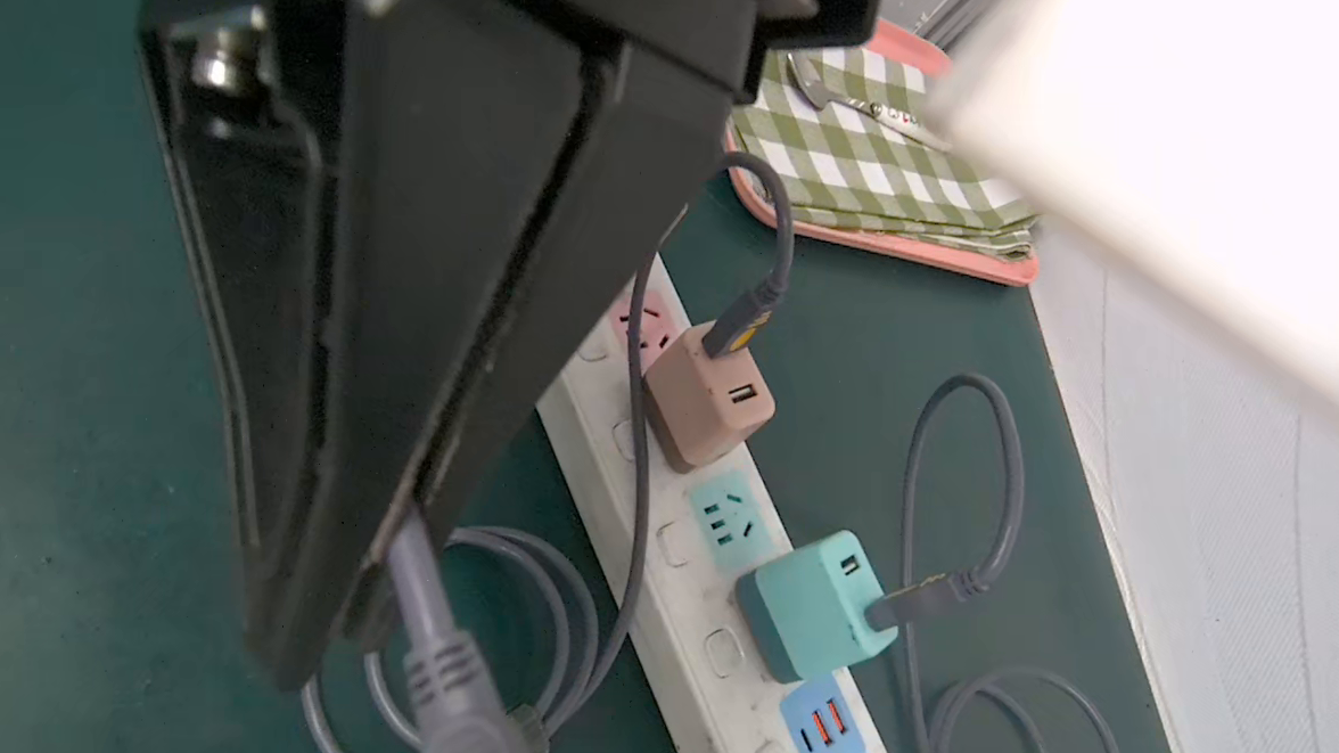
the teal charger @ (810, 595) aperture needed (m): 0.049
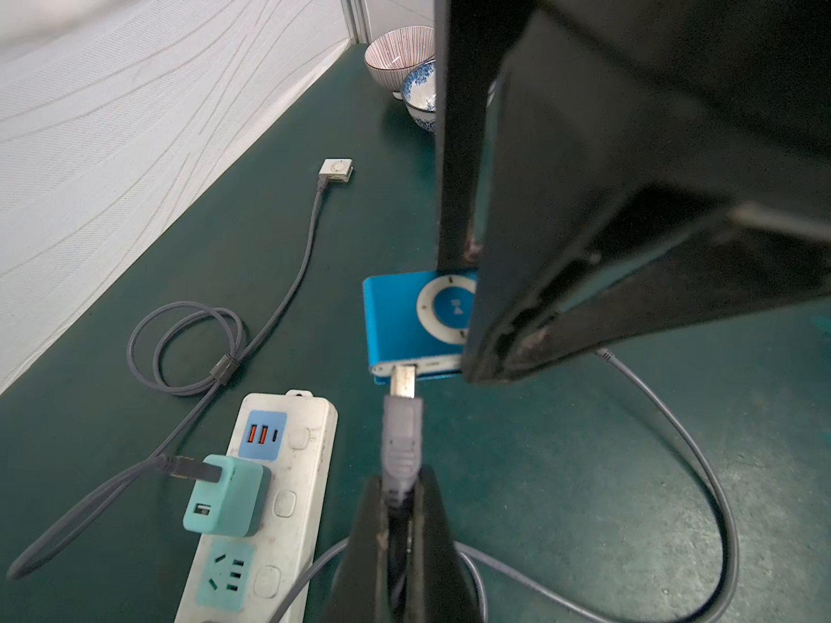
the teal adapter @ (228, 502) aperture needed (m): 0.045
